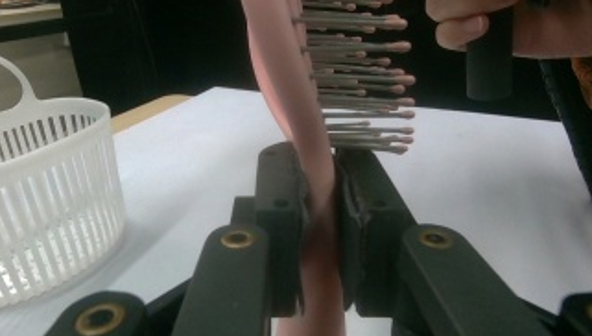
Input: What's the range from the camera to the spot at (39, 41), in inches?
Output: 52.7in
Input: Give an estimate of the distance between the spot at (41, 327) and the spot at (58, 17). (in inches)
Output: 55.1in
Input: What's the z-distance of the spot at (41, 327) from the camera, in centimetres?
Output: 22.4cm
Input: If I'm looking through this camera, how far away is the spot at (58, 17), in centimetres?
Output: 129.5cm
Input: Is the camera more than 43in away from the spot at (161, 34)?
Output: Yes
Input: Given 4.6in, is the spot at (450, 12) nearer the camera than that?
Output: No
